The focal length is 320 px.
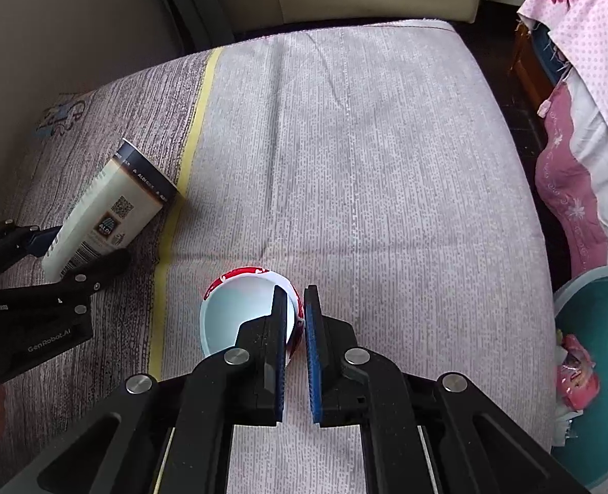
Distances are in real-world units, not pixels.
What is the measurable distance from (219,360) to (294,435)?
0.109 m

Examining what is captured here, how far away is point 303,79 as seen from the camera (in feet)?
0.772

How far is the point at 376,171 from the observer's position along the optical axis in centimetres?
19.9

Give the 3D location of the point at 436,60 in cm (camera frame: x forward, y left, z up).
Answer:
(22.1, -11.8, 16.0)

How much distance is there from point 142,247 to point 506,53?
1263mm

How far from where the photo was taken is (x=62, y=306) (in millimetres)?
127

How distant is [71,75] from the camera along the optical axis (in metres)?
0.450

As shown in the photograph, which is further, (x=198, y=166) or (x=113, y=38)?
(x=113, y=38)

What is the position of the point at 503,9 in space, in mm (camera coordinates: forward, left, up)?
(801, -828, 930)

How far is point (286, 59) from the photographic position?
0.247 meters

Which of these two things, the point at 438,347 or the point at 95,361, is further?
the point at 95,361

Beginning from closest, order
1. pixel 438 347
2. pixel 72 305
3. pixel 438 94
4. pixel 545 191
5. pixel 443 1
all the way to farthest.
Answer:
pixel 72 305 < pixel 438 347 < pixel 438 94 < pixel 545 191 < pixel 443 1

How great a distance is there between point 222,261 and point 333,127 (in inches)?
4.78

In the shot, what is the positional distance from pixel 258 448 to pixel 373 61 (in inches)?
11.78

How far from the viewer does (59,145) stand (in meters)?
0.281

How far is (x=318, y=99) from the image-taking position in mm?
225

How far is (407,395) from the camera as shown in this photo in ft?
0.213

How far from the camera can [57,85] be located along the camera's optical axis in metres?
0.420

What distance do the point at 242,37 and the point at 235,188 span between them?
914 millimetres

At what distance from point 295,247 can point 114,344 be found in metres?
0.148

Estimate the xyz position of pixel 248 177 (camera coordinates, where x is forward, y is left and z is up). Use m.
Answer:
(0.211, 0.038, 0.048)

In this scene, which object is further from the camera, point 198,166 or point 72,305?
point 198,166

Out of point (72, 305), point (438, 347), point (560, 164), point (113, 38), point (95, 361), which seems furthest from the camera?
point (113, 38)
